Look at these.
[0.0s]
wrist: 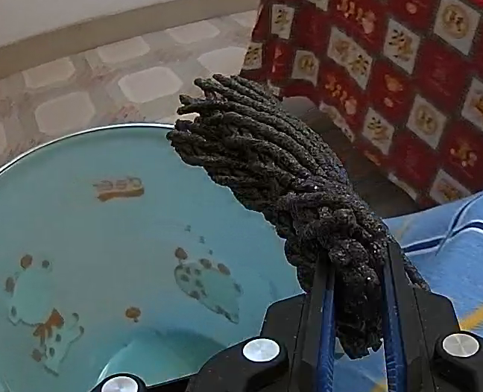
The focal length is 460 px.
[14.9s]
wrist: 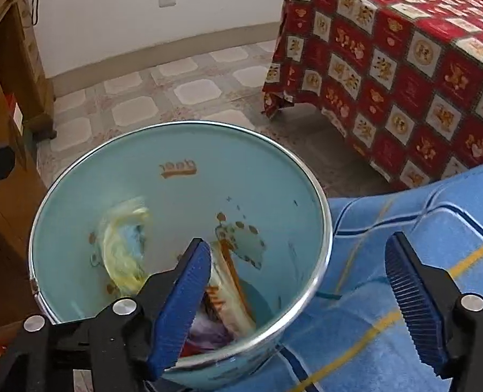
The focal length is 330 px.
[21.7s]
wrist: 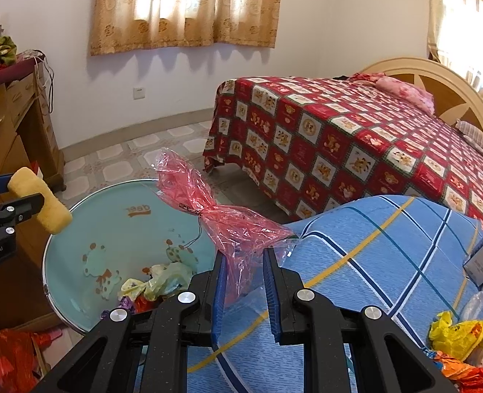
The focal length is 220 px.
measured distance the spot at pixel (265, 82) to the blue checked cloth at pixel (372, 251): 810 mm
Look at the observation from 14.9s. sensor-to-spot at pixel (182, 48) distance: 1620 mm
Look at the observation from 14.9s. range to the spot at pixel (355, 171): 1072 mm
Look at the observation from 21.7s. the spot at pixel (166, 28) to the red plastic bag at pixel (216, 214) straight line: 1594 mm
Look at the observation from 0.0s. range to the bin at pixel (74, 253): 351 mm
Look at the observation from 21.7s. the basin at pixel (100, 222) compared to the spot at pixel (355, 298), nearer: the spot at pixel (355, 298)
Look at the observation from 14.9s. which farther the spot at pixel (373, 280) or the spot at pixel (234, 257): the spot at pixel (234, 257)
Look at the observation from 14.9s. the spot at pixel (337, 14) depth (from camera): 743 mm
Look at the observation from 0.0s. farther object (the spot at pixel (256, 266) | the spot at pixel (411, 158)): the spot at pixel (411, 158)
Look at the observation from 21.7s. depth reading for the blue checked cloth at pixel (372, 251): 216 mm
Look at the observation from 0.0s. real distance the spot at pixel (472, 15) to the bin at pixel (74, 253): 611 mm
